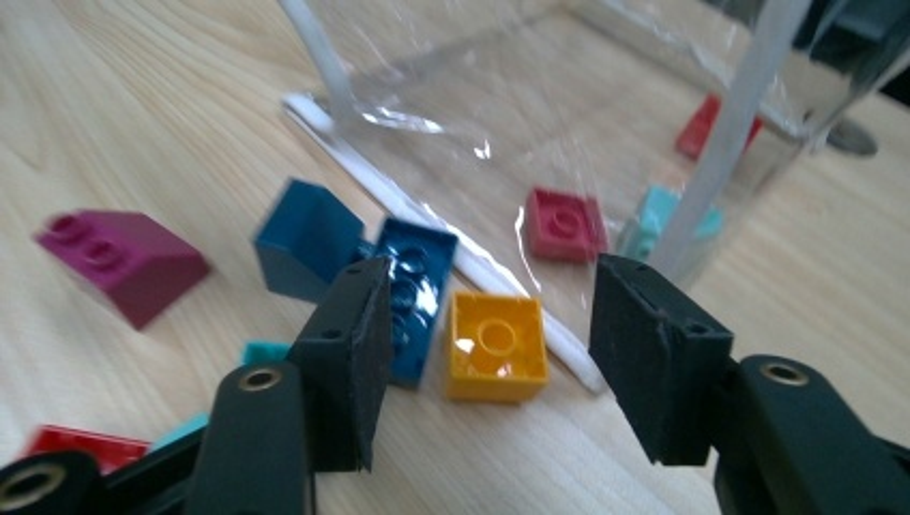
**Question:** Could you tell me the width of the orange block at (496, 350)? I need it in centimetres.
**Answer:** 3.2 centimetres.

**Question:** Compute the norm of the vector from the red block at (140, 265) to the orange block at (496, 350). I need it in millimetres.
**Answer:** 117 millimetres.

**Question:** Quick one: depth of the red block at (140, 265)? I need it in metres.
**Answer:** 0.145 metres.

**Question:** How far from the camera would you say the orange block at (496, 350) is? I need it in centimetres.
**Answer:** 16.0 centimetres.

